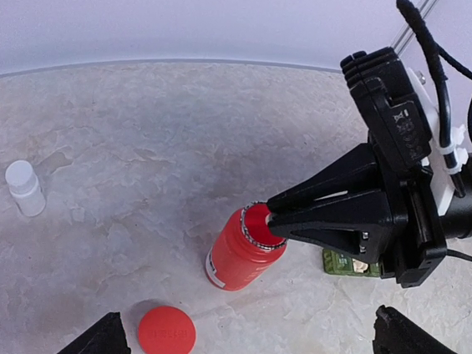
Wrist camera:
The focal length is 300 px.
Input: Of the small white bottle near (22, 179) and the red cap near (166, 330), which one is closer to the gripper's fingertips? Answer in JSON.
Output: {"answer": "red cap"}
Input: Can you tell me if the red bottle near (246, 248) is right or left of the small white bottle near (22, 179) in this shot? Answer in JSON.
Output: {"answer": "right"}
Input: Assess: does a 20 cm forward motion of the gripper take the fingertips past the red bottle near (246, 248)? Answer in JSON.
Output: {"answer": true}
